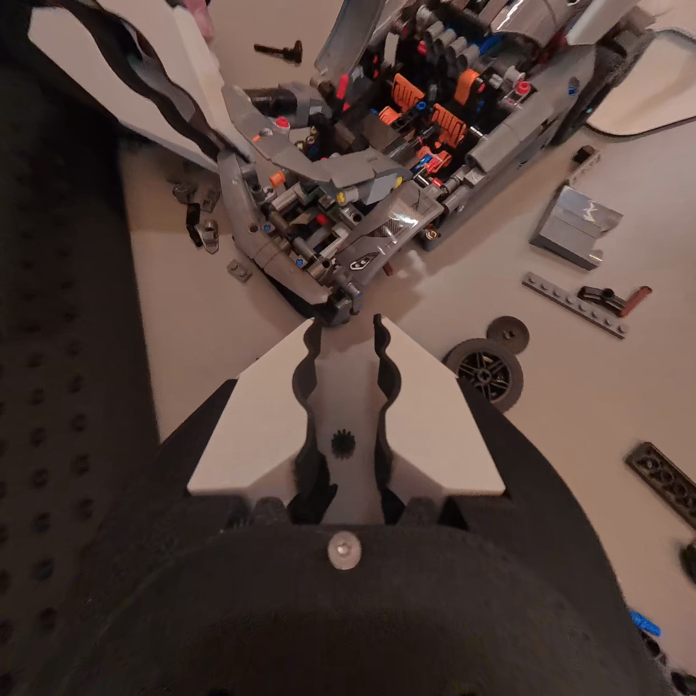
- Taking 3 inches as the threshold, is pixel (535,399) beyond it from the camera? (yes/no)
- Yes.
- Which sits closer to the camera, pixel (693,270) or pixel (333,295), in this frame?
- Pixel (333,295).
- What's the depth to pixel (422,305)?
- About 7.2 inches.
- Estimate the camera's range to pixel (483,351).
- About 6.4 inches.
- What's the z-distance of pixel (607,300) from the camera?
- About 6.7 inches.
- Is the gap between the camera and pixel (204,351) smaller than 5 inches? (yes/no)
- No.
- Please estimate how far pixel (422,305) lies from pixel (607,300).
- About 4.1 inches.
